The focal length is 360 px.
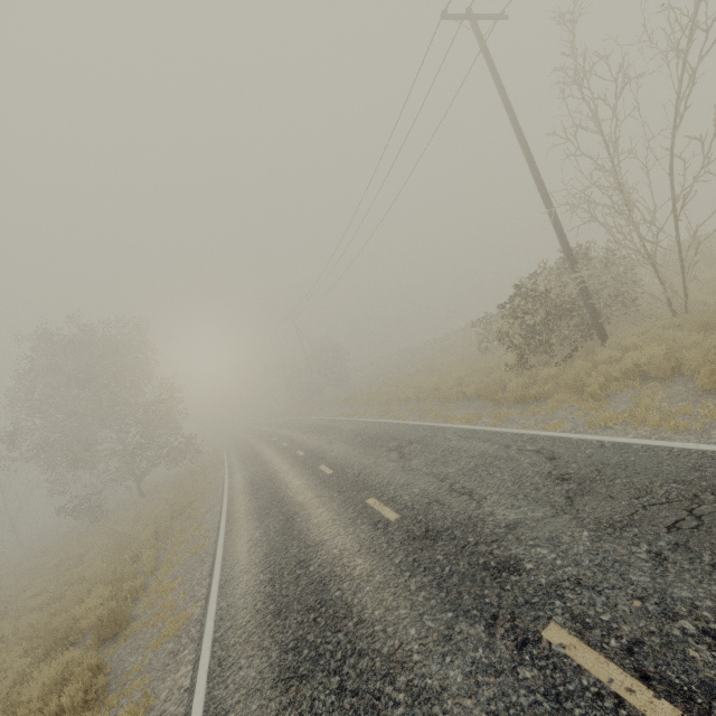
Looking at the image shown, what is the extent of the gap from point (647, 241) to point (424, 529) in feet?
32.8

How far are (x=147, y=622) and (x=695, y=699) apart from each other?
944cm

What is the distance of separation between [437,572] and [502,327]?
993 cm

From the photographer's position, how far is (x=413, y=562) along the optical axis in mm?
5191

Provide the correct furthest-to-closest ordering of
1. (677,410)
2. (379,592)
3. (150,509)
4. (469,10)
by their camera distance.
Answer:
(150,509) > (469,10) > (677,410) > (379,592)

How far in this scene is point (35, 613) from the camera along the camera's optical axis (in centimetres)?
1086

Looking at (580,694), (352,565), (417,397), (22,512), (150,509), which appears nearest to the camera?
(580,694)

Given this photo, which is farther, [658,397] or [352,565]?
[658,397]

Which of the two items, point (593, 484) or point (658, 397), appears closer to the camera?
point (593, 484)

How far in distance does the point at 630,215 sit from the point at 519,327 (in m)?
4.46

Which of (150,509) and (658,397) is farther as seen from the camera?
(150,509)

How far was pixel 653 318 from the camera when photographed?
1161 cm

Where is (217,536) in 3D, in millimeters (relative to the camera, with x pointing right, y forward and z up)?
(-4314, 11000, -5483)

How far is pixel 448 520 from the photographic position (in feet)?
19.1

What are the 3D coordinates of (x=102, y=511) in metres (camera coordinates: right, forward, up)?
(-18.45, 25.84, -11.10)

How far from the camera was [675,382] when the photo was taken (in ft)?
24.6

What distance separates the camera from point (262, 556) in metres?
7.85

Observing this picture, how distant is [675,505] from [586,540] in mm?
1085

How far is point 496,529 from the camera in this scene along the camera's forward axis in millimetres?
5059

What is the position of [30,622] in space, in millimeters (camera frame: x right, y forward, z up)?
(-9719, 10633, -7858)

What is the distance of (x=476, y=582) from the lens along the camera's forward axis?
14.0ft

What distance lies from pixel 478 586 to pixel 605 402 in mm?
5741
